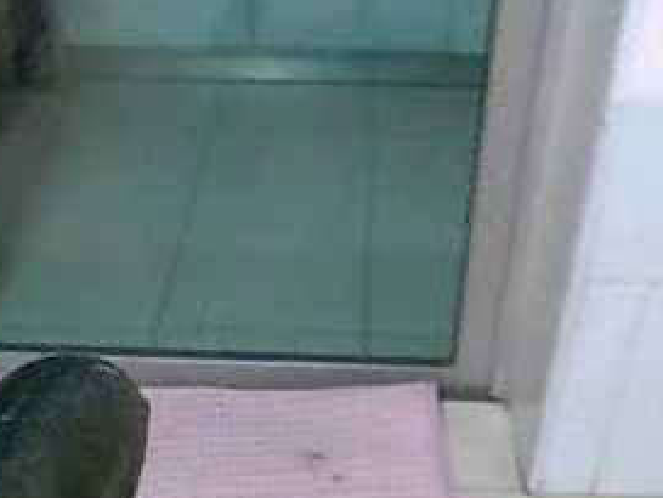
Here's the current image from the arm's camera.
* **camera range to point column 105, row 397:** 9.6 cm.
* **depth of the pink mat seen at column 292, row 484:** 95.8 cm.
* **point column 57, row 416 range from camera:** 8.4 cm.
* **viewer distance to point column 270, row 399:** 105.6 cm.
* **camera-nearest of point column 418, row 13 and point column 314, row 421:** Point column 418, row 13.
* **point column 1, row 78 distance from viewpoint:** 93.3 cm.
